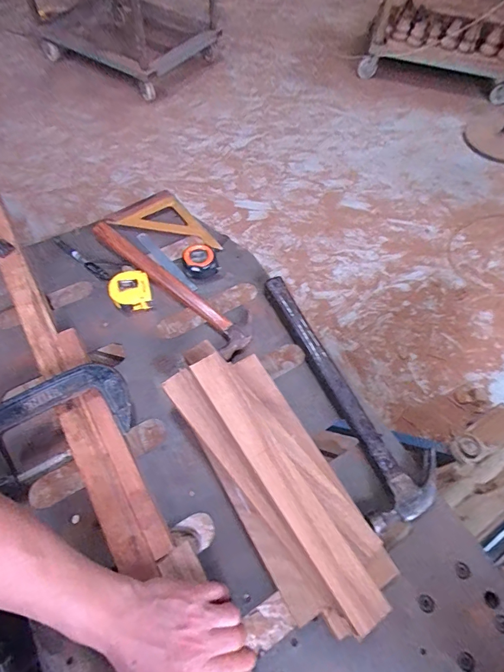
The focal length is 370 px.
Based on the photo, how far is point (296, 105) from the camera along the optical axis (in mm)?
2228

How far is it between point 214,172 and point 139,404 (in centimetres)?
173.8

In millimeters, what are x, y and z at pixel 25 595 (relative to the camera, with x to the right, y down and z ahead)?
(-201, 231, 328)

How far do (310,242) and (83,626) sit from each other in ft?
5.543

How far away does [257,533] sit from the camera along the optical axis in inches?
17.62

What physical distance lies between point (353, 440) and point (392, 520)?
4.54 inches

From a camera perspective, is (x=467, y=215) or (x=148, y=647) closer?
(x=148, y=647)

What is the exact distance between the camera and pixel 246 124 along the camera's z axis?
2173 millimetres

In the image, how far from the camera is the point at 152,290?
2.136ft

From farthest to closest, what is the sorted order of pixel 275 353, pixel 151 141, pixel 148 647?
pixel 151 141, pixel 275 353, pixel 148 647

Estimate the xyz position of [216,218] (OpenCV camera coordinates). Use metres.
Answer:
(-0.178, -0.591, 1.855)

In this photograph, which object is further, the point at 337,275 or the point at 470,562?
the point at 337,275

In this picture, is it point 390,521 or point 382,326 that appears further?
point 382,326

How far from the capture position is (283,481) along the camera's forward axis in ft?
1.384

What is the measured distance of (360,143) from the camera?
83.78 inches

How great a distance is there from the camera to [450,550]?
482 millimetres

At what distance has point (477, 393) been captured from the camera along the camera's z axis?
4.759 feet

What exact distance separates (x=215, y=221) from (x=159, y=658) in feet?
5.678

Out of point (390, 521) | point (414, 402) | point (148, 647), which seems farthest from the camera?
point (414, 402)

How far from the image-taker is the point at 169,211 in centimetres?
74.8

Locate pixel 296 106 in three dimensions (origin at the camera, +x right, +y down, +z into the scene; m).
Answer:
(0.265, -1.379, 2.221)

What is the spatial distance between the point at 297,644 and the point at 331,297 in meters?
1.375

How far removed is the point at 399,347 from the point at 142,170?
161.6cm
